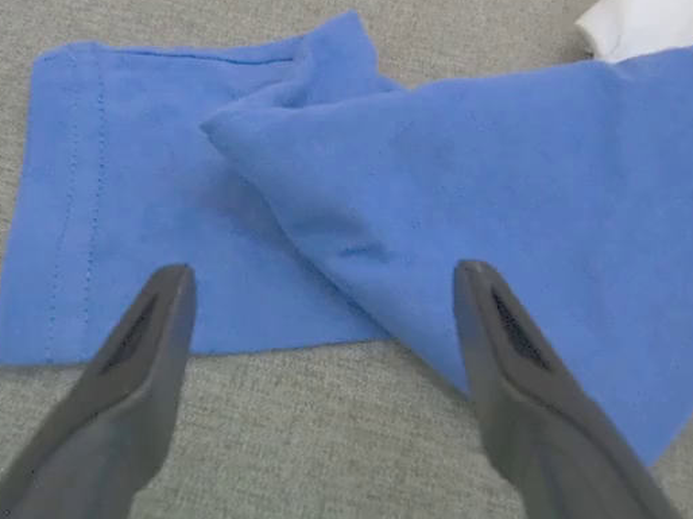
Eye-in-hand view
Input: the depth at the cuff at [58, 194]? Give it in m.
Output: 0.172 m
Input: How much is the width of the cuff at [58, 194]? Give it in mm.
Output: 21 mm
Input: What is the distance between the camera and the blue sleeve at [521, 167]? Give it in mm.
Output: 174 mm
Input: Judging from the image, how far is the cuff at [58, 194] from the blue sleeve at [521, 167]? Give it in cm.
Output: 12.2 cm
